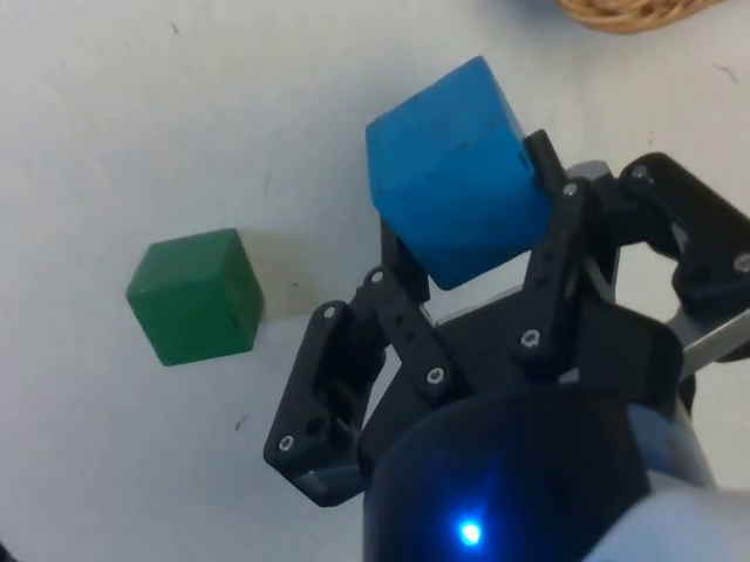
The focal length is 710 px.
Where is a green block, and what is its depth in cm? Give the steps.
Position in the image: (193, 289)
Edges: (133, 311), (258, 285)
Span in pixels = √((258 − 133)² + (311 − 285)²) = 128 px
Actual span ≈ 6.9 cm
Depth = focal length × actual span / span in pixels = 710 × 6.9 / 128 = 38.3 cm
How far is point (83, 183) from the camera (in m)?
0.37
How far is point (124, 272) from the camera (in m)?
0.40
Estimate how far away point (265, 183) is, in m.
0.37
